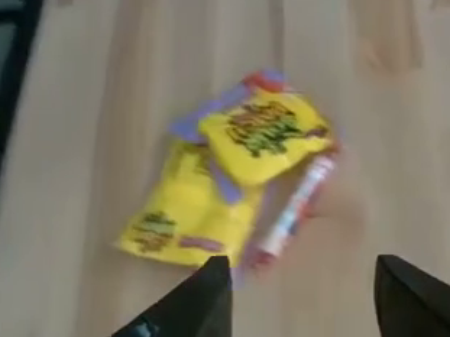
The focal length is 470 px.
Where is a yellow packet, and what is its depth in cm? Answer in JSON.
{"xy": [188, 227], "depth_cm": 25.1}
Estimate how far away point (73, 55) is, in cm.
33.5
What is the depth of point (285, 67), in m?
0.30
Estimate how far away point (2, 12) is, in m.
1.58
